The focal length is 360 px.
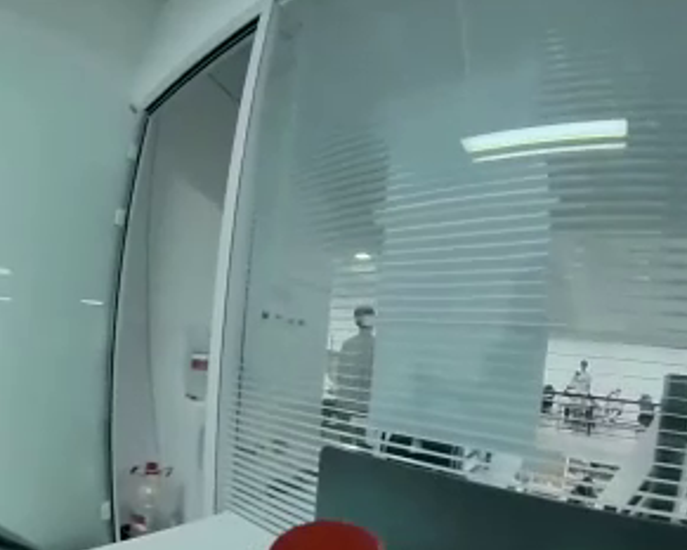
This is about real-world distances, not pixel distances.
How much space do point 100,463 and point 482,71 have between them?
195.0 centimetres

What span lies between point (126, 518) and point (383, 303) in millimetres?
1823

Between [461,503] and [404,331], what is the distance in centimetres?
32.0

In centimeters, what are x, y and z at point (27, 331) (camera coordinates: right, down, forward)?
(-124.6, 14.0, 111.9)

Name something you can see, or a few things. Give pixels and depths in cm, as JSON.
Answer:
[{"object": "white wall", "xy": [15, 194], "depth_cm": 114.1}]

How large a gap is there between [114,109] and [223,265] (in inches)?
50.06

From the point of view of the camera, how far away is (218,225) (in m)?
2.358

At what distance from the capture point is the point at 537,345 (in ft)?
1.707

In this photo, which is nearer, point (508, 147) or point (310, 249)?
point (508, 147)

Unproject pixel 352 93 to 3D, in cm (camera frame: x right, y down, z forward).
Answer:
(2.4, -43.4, 85.9)

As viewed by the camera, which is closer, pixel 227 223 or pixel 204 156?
pixel 227 223

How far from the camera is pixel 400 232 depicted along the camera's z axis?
2.331ft

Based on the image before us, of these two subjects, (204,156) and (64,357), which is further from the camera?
(204,156)

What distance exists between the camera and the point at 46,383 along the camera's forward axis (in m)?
1.146

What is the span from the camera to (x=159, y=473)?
158.8 centimetres

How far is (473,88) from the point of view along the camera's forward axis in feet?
2.238

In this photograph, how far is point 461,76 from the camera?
70.1 cm

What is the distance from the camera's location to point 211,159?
93.47 inches
